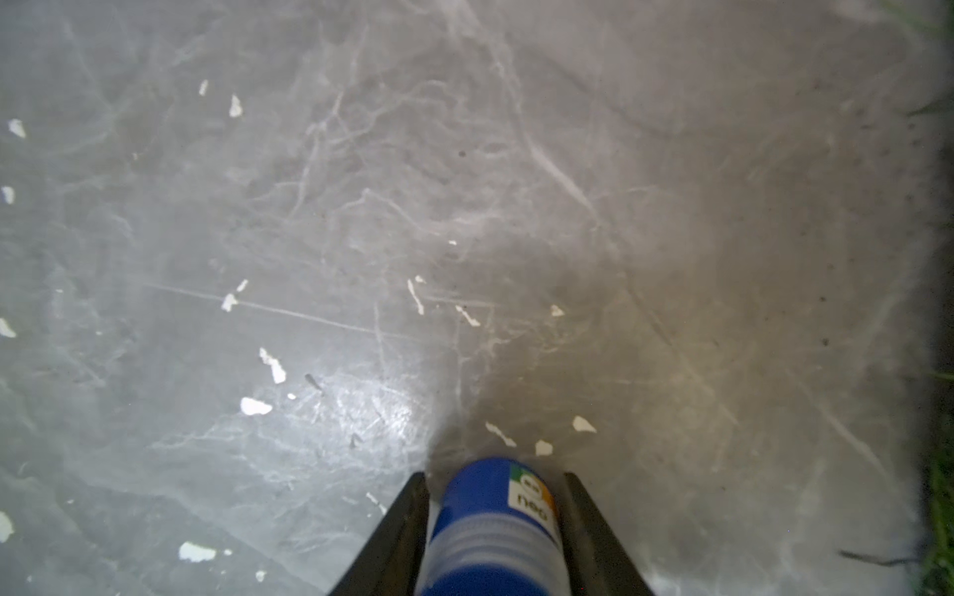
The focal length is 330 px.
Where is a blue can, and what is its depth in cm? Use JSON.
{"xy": [495, 547], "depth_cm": 6.6}
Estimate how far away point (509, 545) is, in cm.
6.7
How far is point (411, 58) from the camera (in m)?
0.086
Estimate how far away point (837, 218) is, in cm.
8.6
